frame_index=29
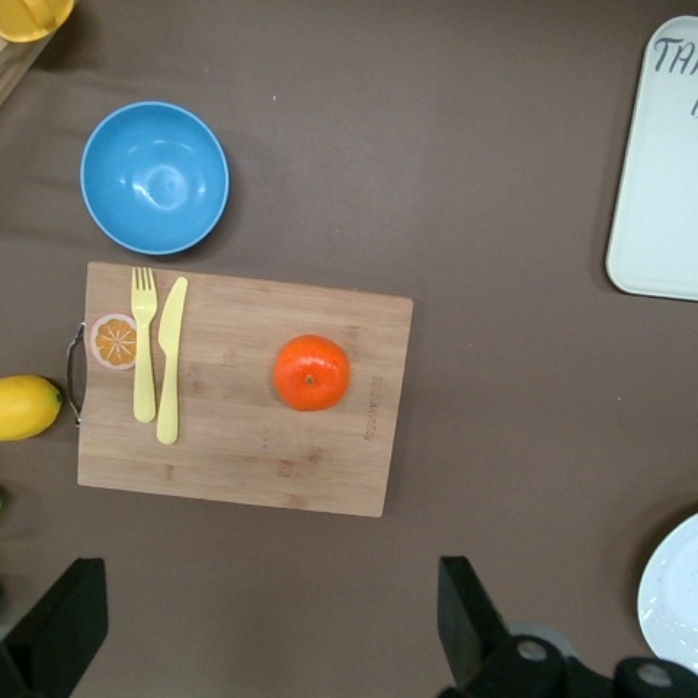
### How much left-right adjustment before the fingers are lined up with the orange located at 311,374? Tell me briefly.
Close to 1.1 centimetres right.

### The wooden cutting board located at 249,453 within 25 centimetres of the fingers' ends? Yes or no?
no

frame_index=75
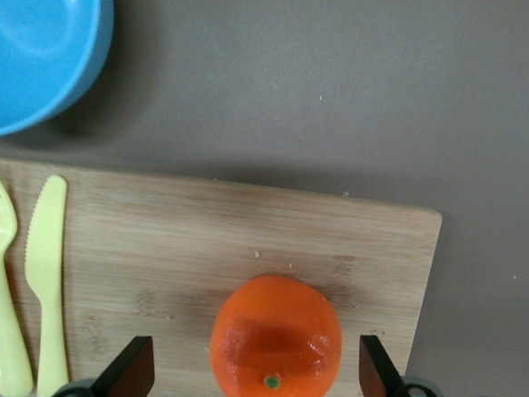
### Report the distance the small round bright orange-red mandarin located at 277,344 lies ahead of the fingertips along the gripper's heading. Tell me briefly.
Approx. 0.9 centimetres.

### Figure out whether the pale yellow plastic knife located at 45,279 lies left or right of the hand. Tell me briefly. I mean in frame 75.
Left, as far as I can tell.

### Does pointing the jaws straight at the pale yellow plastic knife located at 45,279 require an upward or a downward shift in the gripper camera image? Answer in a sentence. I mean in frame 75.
Shift up, then it points at the pale yellow plastic knife located at 45,279.

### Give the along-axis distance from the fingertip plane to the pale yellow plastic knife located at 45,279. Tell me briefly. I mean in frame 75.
Looks like 5.2 centimetres.

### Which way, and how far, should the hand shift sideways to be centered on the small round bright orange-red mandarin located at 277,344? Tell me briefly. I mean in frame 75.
Looks like 0.9 centimetres right.

